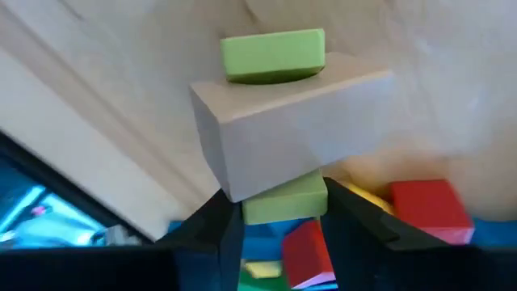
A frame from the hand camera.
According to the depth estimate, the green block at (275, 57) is 3.0 inches from the camera.
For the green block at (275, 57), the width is 0.6 inches.
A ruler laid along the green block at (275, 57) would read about 1.2 inches.
